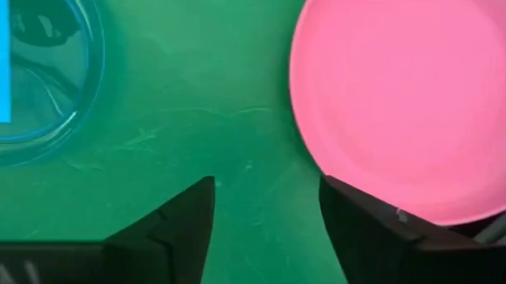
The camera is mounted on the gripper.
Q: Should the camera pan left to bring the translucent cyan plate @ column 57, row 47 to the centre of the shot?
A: yes
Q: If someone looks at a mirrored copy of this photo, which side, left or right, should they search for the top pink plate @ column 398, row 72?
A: left
